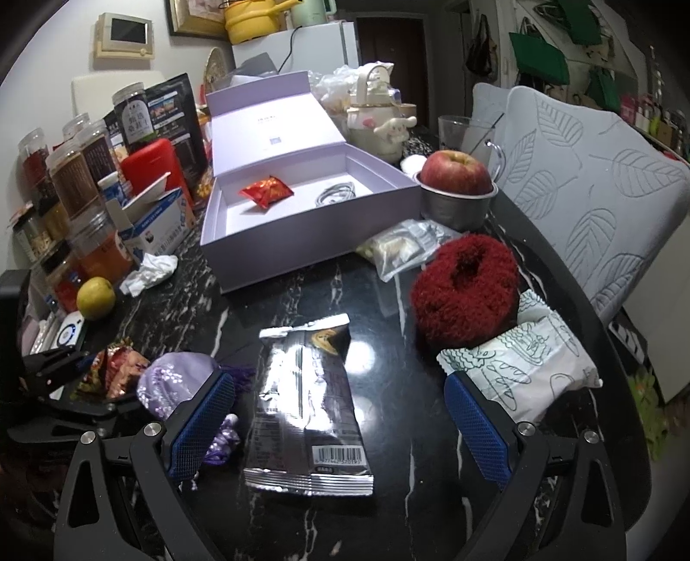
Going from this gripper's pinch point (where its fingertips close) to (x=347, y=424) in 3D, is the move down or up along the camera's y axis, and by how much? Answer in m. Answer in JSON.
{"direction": "down", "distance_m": 0.027}

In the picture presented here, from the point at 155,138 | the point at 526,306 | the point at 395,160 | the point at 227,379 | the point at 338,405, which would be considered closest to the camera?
the point at 227,379

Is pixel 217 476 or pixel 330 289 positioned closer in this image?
pixel 217 476

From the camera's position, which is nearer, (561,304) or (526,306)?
(526,306)

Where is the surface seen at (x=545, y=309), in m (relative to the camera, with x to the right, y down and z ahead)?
(0.130, 0.010, 0.131)

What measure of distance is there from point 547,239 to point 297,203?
1.334 feet

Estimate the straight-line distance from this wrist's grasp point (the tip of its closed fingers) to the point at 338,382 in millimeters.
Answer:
15

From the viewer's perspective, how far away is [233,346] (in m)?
0.201

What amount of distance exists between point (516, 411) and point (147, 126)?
20.87 inches

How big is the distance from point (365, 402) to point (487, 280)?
11.5cm

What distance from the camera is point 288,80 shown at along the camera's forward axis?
42.5cm

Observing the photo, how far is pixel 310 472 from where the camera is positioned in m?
0.106

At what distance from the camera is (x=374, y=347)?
18.8 cm

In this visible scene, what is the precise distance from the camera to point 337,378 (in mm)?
140

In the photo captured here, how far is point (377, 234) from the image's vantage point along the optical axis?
0.244 m

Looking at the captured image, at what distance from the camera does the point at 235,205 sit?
38.5cm

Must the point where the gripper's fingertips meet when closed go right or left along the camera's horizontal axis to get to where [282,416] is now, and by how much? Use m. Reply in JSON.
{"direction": "left", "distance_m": 0.028}

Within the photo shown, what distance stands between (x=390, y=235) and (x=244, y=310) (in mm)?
149

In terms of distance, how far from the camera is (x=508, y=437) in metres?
0.063

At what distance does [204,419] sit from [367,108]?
46.0 centimetres

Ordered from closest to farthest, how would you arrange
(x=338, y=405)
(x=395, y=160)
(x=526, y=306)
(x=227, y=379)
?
(x=227, y=379)
(x=338, y=405)
(x=526, y=306)
(x=395, y=160)

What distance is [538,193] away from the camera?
1.161ft

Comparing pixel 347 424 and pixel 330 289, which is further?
pixel 330 289

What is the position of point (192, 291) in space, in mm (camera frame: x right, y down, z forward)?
(-158, -3, 256)

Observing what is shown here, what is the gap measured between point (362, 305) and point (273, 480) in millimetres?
148

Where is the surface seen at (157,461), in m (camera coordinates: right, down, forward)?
(-0.052, 0.048, 0.051)

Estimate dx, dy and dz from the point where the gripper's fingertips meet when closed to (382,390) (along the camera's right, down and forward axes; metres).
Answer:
(0.027, 0.026, 0.034)
